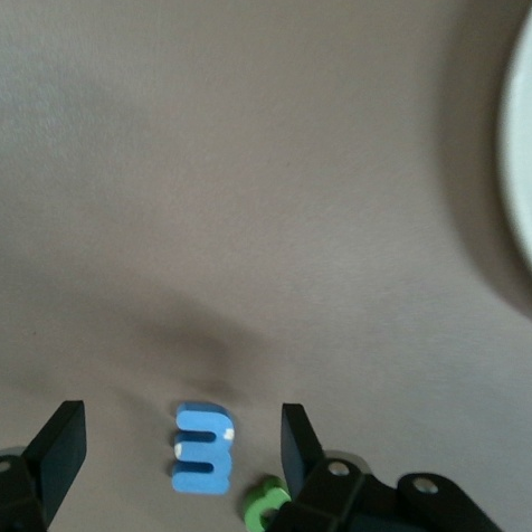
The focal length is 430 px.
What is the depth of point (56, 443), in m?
0.13
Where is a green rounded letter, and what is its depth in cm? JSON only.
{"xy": [265, 504], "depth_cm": 18.1}
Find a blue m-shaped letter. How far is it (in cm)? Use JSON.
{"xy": [206, 448], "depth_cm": 17.6}
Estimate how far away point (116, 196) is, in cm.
16.7
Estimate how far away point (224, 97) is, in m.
0.16
